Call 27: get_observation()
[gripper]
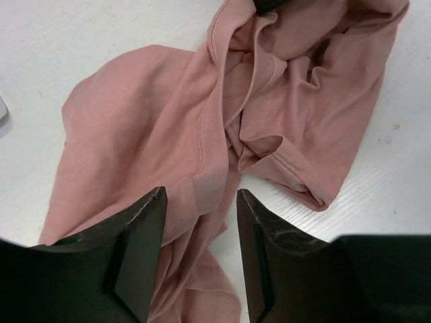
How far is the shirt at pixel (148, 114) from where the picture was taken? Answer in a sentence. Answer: It's about 20.0 centimetres away.
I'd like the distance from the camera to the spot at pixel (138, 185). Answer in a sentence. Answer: Its depth is about 20.2 centimetres.
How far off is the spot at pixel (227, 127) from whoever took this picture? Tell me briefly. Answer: Maybe 21.4 centimetres.
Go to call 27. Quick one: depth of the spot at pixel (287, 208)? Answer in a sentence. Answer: The spot at pixel (287, 208) sits about 25.9 centimetres away.
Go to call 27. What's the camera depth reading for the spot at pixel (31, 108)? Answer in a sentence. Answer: Its depth is about 29.0 centimetres.
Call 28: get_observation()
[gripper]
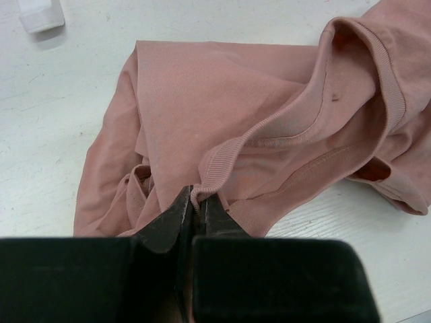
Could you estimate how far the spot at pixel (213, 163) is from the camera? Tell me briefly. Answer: 13.9 centimetres from the camera.
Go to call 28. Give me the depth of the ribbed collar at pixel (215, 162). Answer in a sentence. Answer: The camera is 13.8 centimetres from the ribbed collar at pixel (215, 162).
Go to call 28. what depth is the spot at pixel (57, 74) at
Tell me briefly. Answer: Estimated at 24.9 centimetres.
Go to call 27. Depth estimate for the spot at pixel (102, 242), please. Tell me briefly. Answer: Looks like 7.4 centimetres.
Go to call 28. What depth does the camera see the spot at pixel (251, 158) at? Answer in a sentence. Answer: The camera is 16.4 centimetres from the spot at pixel (251, 158).
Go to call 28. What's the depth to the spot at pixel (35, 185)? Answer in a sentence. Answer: The camera is 23.5 centimetres from the spot at pixel (35, 185).
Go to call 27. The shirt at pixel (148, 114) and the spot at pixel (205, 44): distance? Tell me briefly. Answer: About 7.4 centimetres apart.
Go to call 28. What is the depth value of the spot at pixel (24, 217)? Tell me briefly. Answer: Depth: 23.2 centimetres.
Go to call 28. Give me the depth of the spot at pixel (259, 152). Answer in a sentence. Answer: The depth is 16.1 centimetres.
